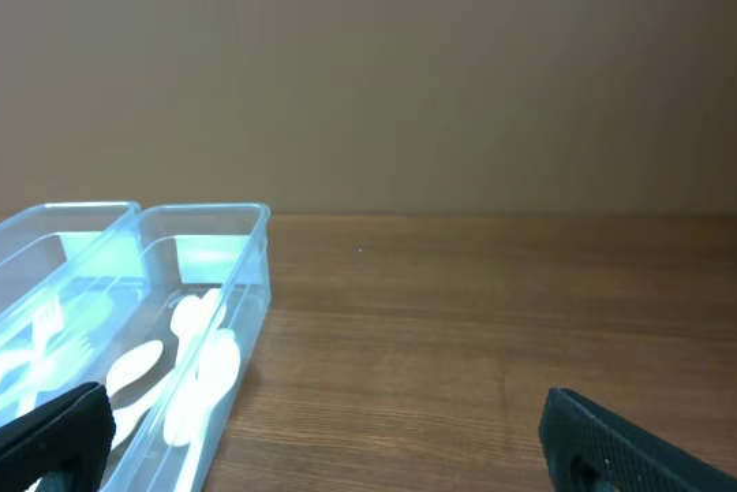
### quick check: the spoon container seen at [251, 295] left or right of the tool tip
left

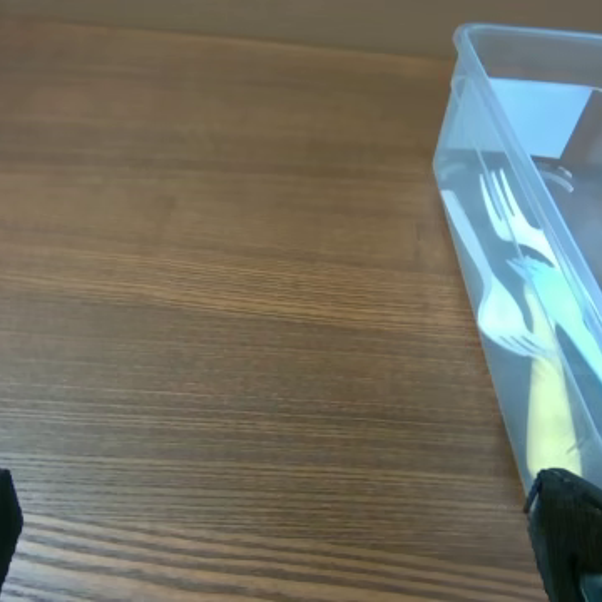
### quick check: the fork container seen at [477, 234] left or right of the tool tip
right

